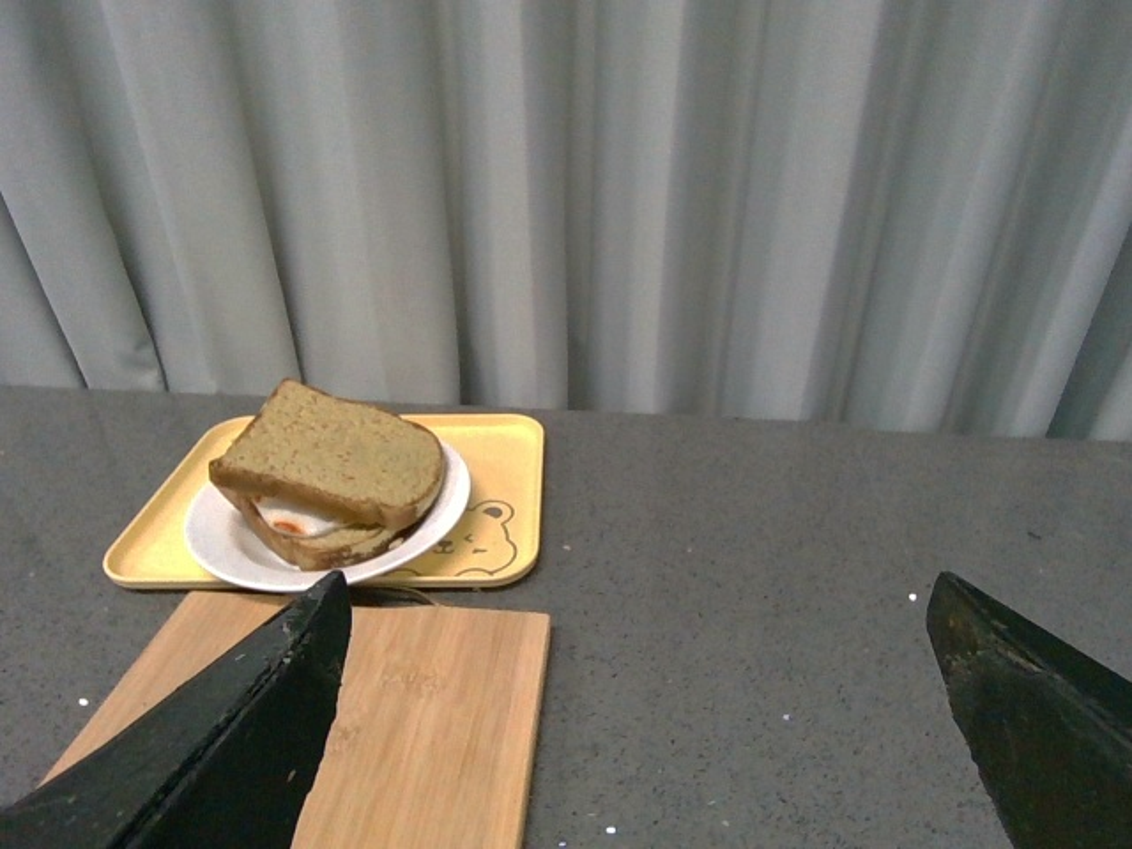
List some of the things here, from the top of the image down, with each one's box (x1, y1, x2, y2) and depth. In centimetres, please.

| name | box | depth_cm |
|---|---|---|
| gray curtain | [0, 0, 1132, 439] | 62.8 |
| sandwich | [209, 379, 446, 571] | 47.0 |
| yellow tray | [103, 414, 543, 589] | 52.6 |
| white plate | [184, 442, 470, 593] | 49.7 |
| wooden cutting board | [48, 593, 550, 849] | 35.7 |

